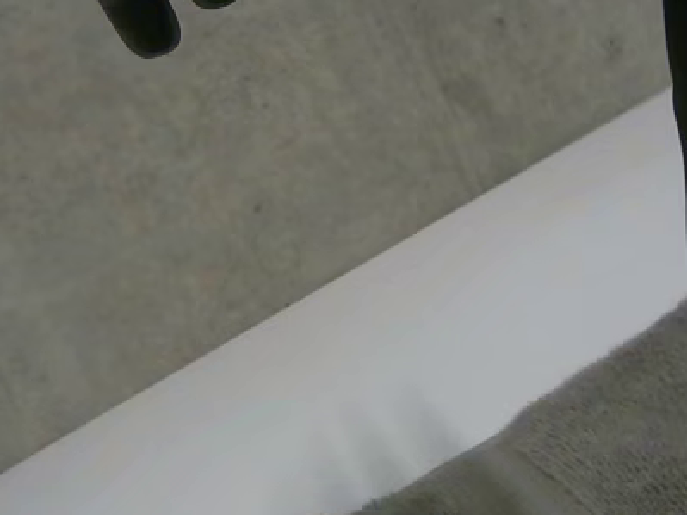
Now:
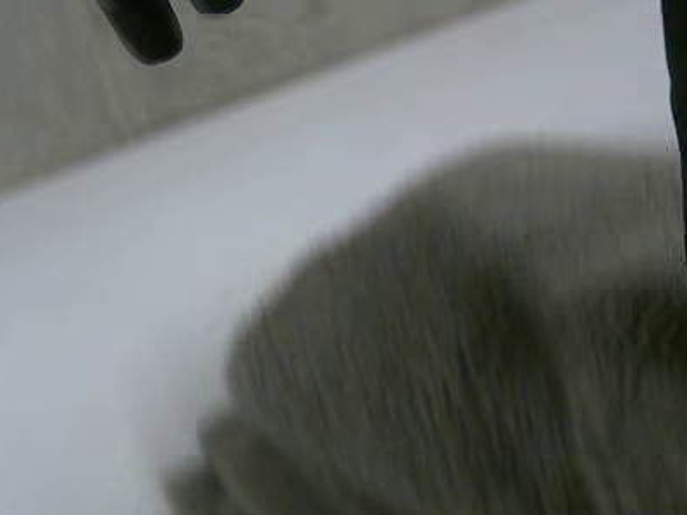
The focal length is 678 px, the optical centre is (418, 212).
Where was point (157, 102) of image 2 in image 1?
[406, 139]
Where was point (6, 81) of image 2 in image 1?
[286, 133]
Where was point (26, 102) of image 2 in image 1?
[303, 149]
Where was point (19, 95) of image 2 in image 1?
[297, 144]
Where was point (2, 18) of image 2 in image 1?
[283, 78]
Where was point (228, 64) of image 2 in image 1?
[462, 99]
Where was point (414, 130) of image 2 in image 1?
[648, 139]
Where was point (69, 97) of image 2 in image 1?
[336, 141]
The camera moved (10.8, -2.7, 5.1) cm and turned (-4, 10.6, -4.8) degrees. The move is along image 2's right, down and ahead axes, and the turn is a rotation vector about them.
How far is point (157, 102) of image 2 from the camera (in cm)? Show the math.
Same point in image 1: (406, 139)
Lens distortion: small
With the camera's turn undone = (406, 139) rotated by (4, -10.6, 4.8) degrees = (286, 82)
Shift in x = 286 − 157 = 129 px
Pixels from centre = 286 − 418 = -132 px
Depth = (focal length × move right − pixels from centre × move ahead) ÷ shift = (678 × 10.8 − (-132) × 5.1) ÷ 129 = (7322.4 − (-673.2)) ÷ 129 = 7995.6 ÷ 129 = 62.0 cm
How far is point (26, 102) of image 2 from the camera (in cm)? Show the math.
Same point in image 1: (303, 149)
Lens distortion: small
With the camera's turn undone = (303, 149) rotated by (4, -10.6, 4.8) degrees = (175, 81)
Shift in x = 175 − 26 = 149 px
Pixels from centre = 175 − 418 = -243 px
Depth = (focal length × move right − pixels from centre × move ahead) ÷ shift = (678 × 10.8 − (-243) × 5.1) ÷ 149 = (7322.4 − (-1239.3)) ÷ 149 = 8561.7 ÷ 149 = 57.5 cm
